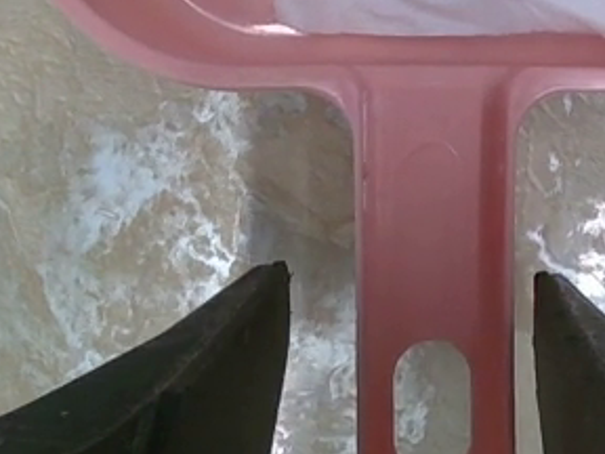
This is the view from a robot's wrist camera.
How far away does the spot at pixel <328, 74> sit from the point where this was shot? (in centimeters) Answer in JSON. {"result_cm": 13}
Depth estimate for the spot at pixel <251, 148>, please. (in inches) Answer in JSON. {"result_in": 7}
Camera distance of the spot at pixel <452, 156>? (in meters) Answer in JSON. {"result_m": 0.13}
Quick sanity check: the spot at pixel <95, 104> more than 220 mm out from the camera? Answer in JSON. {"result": false}
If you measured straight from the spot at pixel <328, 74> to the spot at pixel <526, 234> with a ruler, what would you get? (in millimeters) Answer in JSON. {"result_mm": 64}
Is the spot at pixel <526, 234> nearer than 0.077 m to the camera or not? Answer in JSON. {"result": false}
